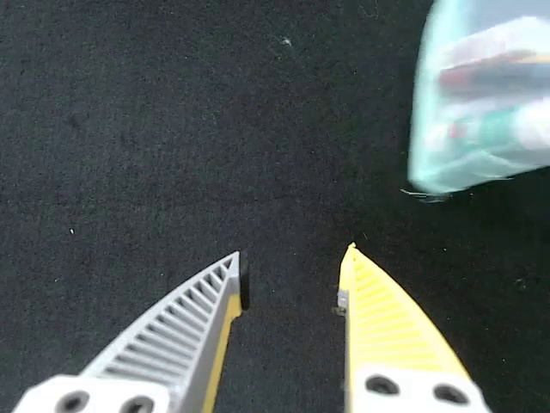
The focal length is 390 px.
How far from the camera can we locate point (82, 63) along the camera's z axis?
24.8cm

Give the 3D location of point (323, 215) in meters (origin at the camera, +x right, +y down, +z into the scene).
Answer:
(0.033, 0.008, 0.223)

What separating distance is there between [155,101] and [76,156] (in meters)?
0.056

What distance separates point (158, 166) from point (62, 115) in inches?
2.71

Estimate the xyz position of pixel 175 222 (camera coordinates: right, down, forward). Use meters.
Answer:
(-0.051, 0.012, 0.220)

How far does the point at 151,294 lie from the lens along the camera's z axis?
21.1 centimetres

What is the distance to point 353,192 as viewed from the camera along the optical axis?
0.226m

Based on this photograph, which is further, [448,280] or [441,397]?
[448,280]

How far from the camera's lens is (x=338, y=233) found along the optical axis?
0.724 feet

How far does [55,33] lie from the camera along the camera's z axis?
256mm

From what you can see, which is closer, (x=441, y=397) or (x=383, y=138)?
(x=441, y=397)

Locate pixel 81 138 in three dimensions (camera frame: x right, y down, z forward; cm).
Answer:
(-11.0, -3.7, 23.4)

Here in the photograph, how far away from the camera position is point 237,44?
0.825ft

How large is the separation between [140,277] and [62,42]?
0.162 metres

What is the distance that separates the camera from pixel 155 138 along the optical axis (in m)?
0.233

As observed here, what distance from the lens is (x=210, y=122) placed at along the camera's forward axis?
23.5 centimetres

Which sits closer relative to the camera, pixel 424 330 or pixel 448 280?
pixel 424 330

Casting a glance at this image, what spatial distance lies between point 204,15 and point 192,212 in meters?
0.134

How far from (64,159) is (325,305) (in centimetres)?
17.2

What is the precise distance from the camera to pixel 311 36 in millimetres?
253

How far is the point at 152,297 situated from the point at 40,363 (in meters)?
0.065
